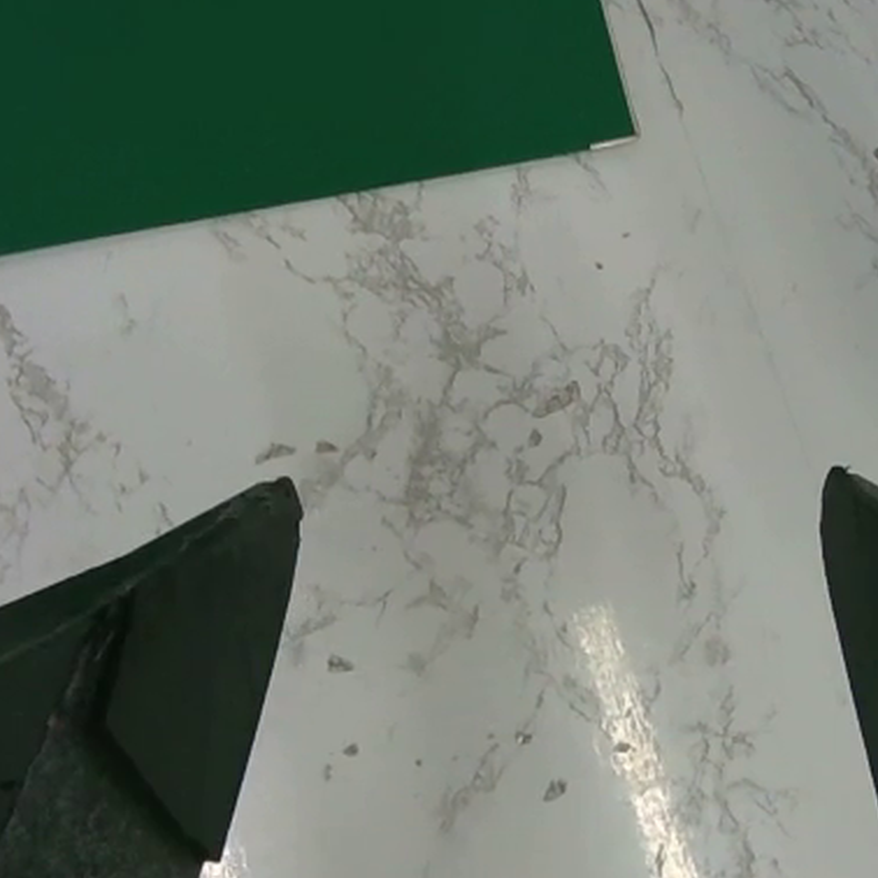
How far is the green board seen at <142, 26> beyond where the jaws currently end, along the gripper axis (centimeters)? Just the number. 28.9
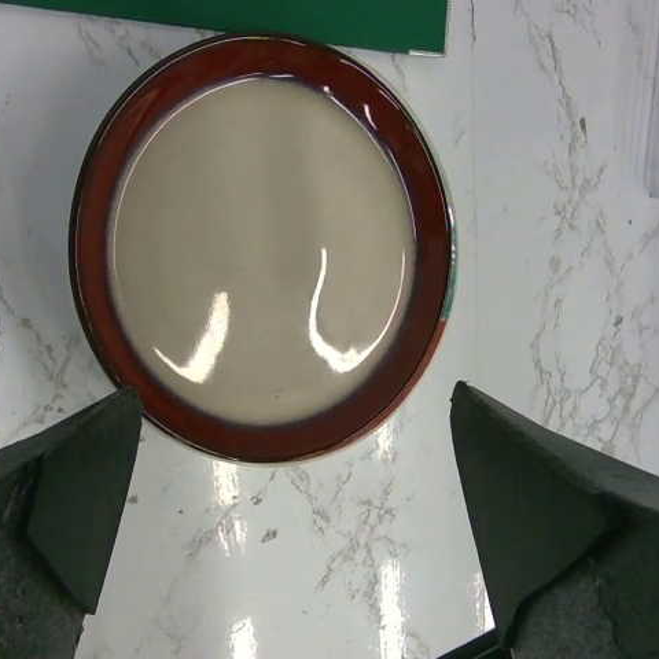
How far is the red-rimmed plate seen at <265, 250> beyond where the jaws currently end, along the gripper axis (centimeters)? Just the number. 12.1
